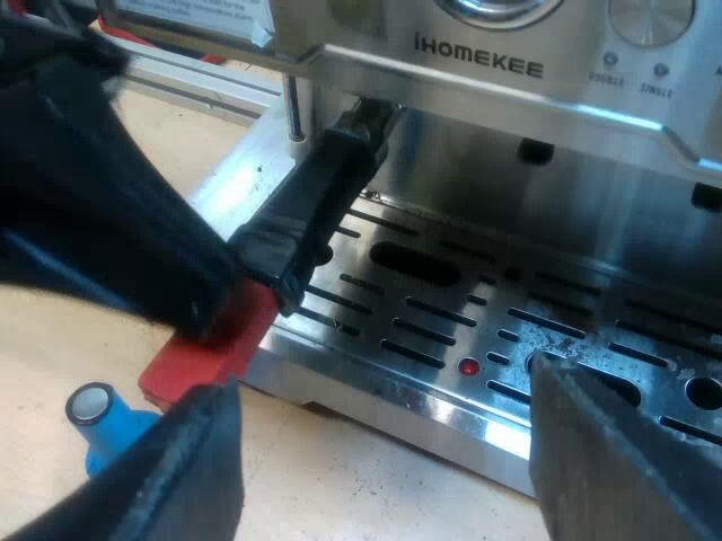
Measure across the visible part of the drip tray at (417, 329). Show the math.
True size ≈ 13.2 cm
Edge pixels: (466, 466), (545, 251)
Size in the image = √((545 − 466)² + (466 − 251)²) = 229 px
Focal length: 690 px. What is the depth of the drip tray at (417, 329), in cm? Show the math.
Distance from the camera = focal length × true size / size in the image = 690 × 13.2 / 229 = 39.8 cm
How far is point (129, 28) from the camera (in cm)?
26.1
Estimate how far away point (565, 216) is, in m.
0.38
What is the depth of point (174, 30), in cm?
25.1
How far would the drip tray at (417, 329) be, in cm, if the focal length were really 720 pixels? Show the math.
Distance from the camera = focal length × true size / size in the image = 720 × 13.2 / 229 = 41.5 cm
